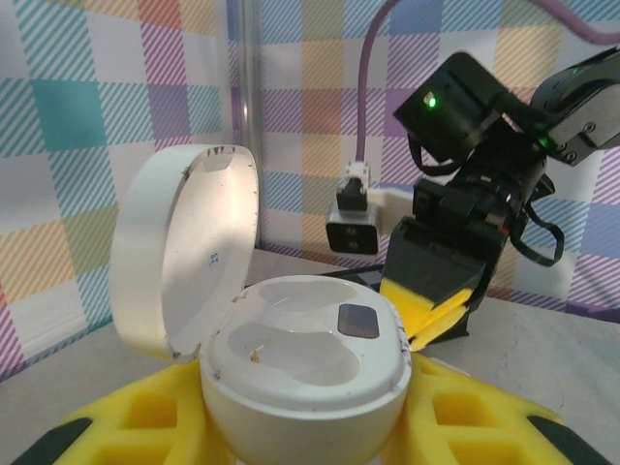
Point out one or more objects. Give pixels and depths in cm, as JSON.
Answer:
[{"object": "open white charging case", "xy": [302, 360], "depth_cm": 6.5}, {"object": "green light", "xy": [431, 100], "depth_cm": 28.2}, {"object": "small dark square", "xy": [358, 320], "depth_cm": 7.9}]

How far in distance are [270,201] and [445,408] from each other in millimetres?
842

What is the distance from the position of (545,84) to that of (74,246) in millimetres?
585

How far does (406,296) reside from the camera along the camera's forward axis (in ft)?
0.736

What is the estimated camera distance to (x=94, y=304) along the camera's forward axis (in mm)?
574

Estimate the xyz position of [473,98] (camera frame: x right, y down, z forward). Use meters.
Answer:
(0.126, -0.101, 0.281)

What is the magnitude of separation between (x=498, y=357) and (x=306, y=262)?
0.401m

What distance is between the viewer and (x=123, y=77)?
22.23 inches

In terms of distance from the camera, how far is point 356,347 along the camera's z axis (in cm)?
6.8

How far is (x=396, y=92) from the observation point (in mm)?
699

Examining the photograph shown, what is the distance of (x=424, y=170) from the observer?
12.59 inches

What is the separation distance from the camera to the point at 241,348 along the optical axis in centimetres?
6.6

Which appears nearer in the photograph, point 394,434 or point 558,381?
point 394,434

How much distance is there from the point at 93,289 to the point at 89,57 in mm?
330

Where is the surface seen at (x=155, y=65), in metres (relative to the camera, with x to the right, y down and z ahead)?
(-0.242, -0.274, 0.613)

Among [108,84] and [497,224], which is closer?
[497,224]

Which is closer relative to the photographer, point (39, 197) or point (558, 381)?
point (558, 381)

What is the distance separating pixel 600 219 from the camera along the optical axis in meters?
0.610
